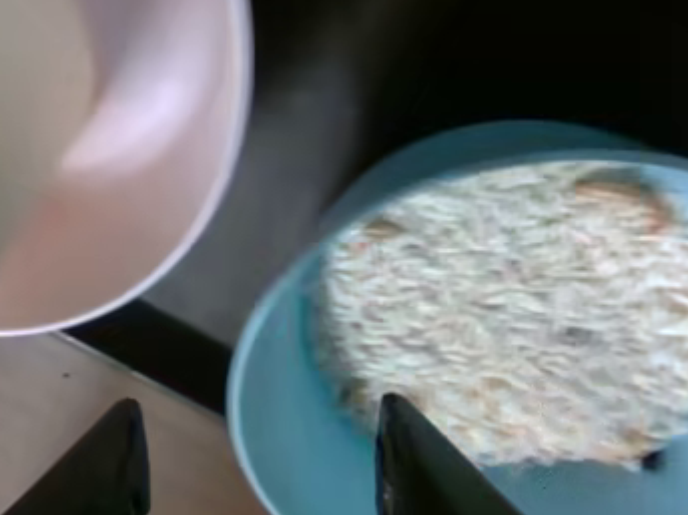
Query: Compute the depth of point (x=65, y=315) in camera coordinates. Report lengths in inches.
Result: Roughly 4.7in.
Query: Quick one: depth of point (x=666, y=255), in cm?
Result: Roughly 16.4cm.
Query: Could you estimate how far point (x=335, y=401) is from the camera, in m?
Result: Roughly 0.189m.
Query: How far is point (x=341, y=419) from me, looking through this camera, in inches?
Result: Roughly 7.5in.
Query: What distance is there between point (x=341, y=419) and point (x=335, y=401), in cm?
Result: Roughly 0.6cm.
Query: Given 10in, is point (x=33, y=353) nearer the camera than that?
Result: Yes.
